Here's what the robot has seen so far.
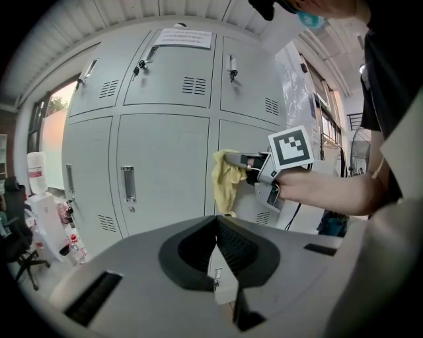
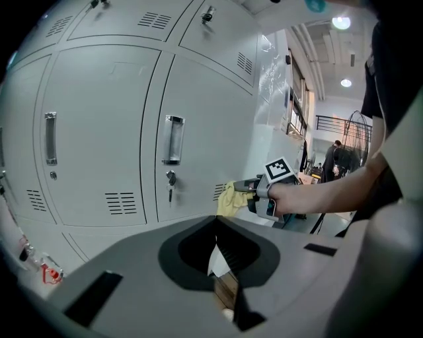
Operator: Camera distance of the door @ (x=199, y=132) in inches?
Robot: about 9.1in
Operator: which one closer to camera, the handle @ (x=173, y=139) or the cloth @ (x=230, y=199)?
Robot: the handle
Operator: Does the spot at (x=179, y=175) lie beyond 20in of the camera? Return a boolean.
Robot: false
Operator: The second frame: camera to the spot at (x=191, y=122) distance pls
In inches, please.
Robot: about 8.4in
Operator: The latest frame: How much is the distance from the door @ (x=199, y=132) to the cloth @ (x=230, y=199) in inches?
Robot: about 8.7in
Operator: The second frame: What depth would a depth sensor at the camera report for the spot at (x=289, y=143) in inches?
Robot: about 16.5in
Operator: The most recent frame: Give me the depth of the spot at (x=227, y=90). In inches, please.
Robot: about 9.2in
